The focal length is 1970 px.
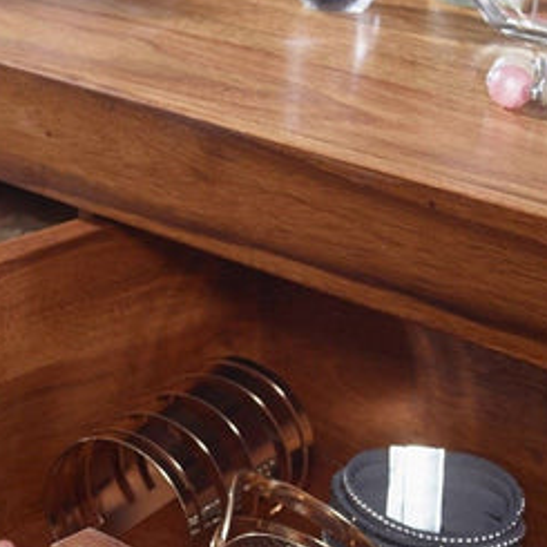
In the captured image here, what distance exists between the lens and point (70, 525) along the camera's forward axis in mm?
988

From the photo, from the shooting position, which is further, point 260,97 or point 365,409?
point 365,409

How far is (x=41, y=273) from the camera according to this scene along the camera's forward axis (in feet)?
3.08

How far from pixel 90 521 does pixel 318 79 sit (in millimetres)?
248

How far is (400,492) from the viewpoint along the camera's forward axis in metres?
1.00

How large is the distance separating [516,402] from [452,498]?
0.07 metres

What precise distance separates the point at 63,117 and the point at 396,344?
9.6 inches

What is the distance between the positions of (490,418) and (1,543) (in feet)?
0.99

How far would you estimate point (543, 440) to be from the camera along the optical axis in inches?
40.1

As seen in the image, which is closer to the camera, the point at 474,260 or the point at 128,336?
the point at 474,260

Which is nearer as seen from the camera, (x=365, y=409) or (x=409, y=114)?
(x=409, y=114)

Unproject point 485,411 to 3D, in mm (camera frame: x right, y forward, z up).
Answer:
(112, 1045, -73)

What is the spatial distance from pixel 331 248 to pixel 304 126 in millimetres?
57

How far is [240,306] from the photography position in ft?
3.61

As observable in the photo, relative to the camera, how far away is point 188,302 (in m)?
1.06

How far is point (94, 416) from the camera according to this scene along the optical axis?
1.01m

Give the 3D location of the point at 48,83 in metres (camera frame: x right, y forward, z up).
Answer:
(-0.11, 0.94, 0.09)

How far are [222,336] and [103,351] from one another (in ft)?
0.37

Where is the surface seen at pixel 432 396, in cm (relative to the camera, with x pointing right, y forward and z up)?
(9, 107, -7)

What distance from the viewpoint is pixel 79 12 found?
106 centimetres

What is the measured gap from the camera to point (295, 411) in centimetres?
103
